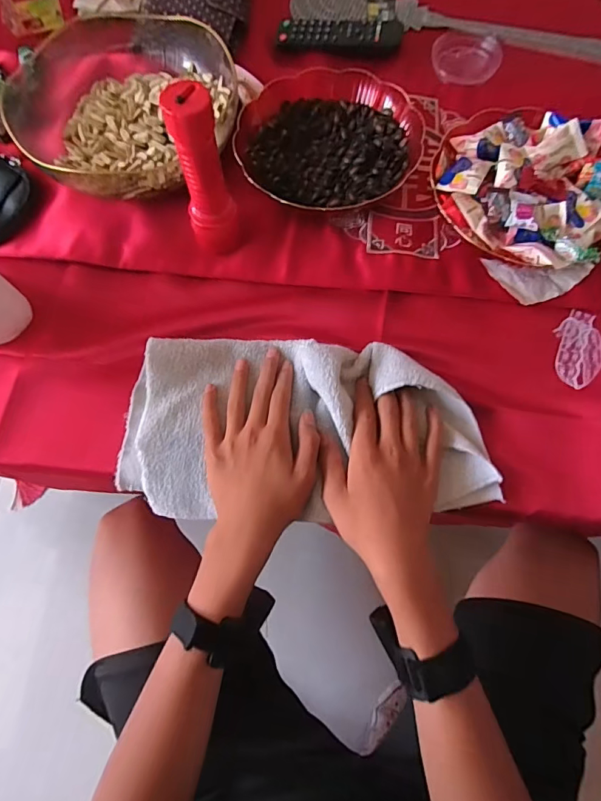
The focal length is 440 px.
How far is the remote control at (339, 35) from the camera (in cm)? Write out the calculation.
Edge pixels: (276, 37), (402, 37)
Real span across the view ≈ 15.8 cm
Span in pixels = 402 − 276 = 126 px
Depth = focal length × real span ÷ span in pixels = 440 × 15.8 ÷ 126 = 55.2 cm
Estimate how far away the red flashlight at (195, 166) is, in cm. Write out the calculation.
Edge pixels: (179, 80), (223, 252)
Real span across the view ≈ 16.5 cm
Span in pixels = √((223 − 179)² + (252 − 80)²) = 178 px
Depth = focal length × real span ÷ span in pixels = 440 × 16.5 ÷ 178 = 40.8 cm
